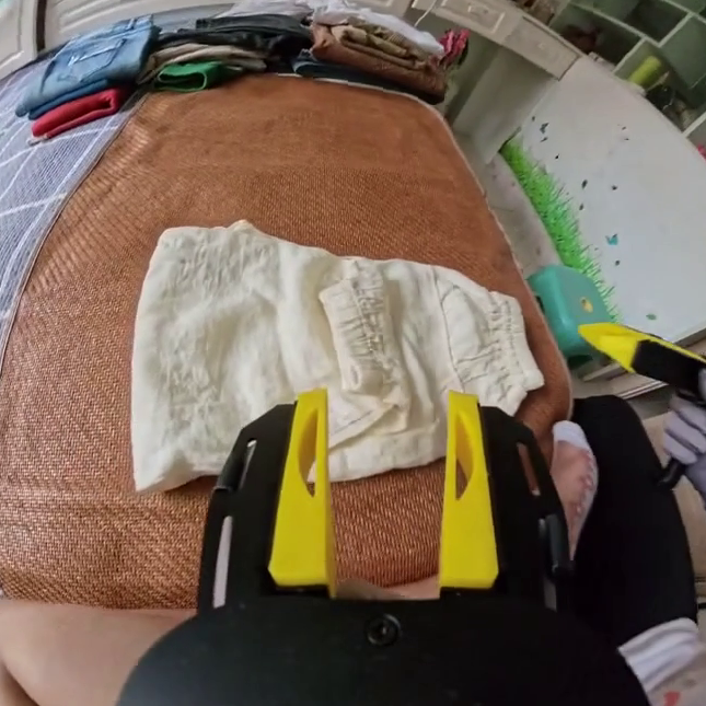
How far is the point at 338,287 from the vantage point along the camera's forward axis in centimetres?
42.5

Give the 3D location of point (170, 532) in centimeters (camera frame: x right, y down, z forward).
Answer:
(-20.4, 18.3, 26.3)

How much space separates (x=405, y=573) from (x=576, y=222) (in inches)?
78.34

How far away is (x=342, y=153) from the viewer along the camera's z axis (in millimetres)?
593

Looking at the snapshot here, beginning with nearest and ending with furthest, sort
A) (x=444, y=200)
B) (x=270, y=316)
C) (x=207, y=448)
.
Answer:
(x=207, y=448) → (x=270, y=316) → (x=444, y=200)

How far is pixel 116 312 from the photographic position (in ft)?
1.14

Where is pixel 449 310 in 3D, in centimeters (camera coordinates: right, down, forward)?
(14.1, -6.6, 44.0)

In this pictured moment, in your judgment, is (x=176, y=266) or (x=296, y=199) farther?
(x=296, y=199)

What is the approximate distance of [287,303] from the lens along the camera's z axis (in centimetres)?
40.0

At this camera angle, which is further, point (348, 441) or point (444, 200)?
point (444, 200)

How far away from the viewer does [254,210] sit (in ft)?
1.54

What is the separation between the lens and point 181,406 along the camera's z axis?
313 millimetres

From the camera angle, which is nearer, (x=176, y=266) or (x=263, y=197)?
(x=176, y=266)

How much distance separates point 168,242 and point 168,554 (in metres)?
0.38

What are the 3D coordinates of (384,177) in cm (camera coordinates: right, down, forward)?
(5.7, -36.3, 58.6)

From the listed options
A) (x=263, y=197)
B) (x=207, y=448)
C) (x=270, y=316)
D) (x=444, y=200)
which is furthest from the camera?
(x=444, y=200)

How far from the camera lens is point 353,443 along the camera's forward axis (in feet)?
1.07

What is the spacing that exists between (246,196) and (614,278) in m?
1.74

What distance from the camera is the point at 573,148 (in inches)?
53.15

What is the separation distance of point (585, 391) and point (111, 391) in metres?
1.99

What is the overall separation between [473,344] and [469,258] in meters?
0.21

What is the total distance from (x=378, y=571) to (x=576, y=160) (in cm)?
219.9

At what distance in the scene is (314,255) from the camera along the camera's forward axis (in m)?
0.43
